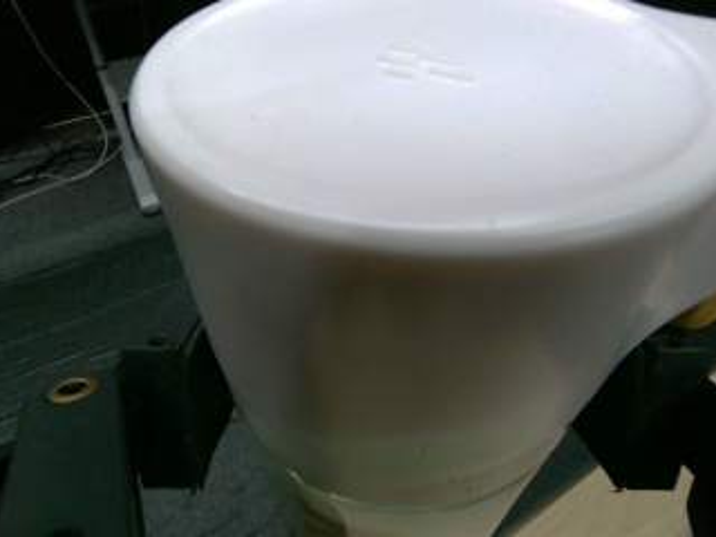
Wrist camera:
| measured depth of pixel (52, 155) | 1.92 metres. |
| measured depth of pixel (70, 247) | 1.51 metres. |
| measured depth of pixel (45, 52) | 1.69 metres. |
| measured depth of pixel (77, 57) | 1.75 metres. |
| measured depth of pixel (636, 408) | 0.07 metres. |
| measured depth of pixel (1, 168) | 1.85 metres. |
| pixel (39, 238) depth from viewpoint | 1.54 metres. |
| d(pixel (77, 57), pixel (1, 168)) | 0.54 metres. |
